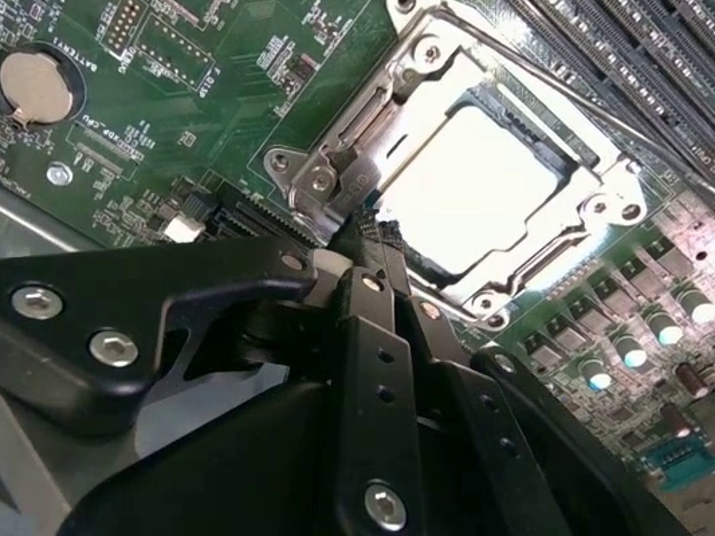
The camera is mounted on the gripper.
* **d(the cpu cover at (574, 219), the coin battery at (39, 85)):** 161mm
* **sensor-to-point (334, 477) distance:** 64mm
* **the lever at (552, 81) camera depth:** 146mm
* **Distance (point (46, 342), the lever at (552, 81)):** 136mm
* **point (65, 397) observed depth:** 64mm
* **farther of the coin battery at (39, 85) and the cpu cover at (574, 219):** The cpu cover
